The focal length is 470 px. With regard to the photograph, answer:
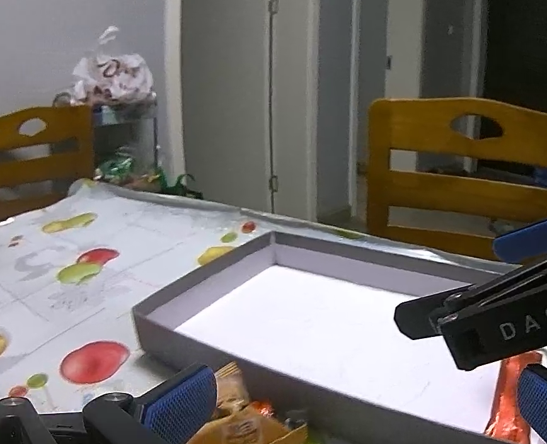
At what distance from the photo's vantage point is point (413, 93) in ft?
11.37

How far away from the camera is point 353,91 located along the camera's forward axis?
283.9cm

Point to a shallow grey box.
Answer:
(208,293)

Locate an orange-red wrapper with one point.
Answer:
(510, 410)

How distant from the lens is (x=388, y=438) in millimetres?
237

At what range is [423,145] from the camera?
0.89 meters

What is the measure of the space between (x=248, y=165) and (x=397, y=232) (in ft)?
6.73

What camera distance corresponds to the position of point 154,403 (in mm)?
111

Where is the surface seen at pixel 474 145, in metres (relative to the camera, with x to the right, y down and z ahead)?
(0.387, -0.156, 0.855)

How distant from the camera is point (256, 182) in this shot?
2.92 meters

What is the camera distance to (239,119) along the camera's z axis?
9.319ft

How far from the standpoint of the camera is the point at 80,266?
0.54 m

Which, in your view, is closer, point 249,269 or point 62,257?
point 249,269

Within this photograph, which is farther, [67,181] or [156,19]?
[156,19]

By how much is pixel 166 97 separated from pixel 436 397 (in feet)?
5.83

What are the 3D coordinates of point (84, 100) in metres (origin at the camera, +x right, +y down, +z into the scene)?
(-0.616, -0.386, 1.388)

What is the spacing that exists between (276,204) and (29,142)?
70.02 inches

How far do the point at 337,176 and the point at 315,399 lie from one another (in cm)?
270.3

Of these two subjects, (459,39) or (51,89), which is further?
(459,39)
